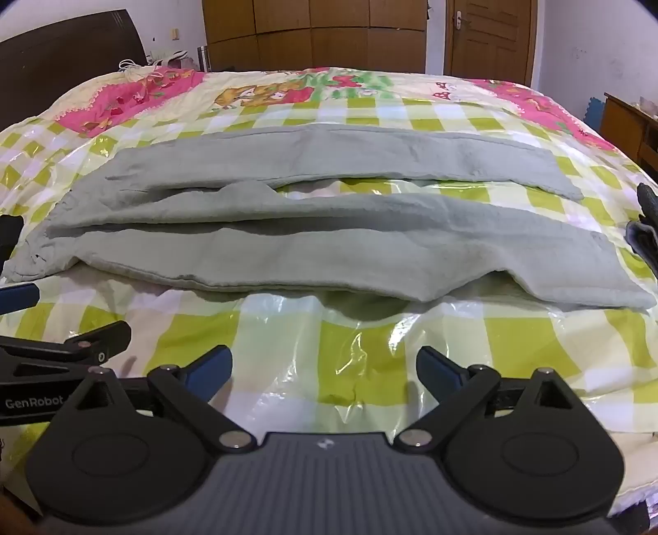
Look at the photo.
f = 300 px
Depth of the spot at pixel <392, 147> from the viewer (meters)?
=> The camera is 0.404 m from the spot at pixel <392, 147>.
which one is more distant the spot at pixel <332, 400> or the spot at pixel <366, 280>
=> The spot at pixel <366, 280> is the more distant one.
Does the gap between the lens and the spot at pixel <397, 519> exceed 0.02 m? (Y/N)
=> Y
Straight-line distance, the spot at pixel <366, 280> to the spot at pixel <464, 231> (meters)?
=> The distance is about 0.134 m.
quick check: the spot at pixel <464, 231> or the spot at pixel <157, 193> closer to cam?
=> The spot at pixel <464, 231> is in front.
